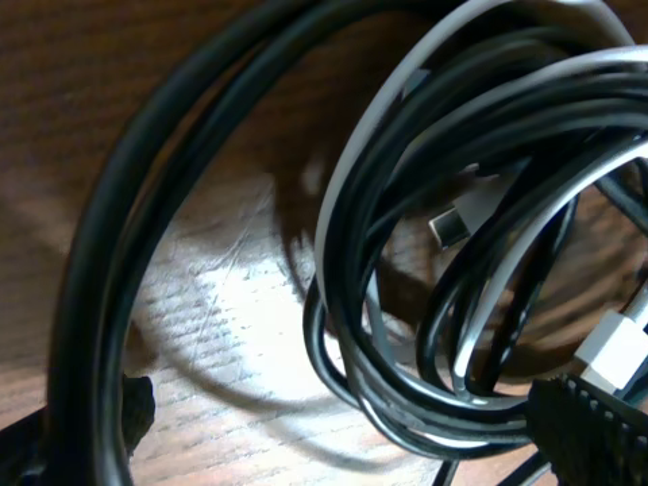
the surface at (598, 308) depth:
131 millimetres.
the surface at (467, 222) range from camera:
103 millimetres.
the surface at (587, 429) camera depth:
82 millimetres.
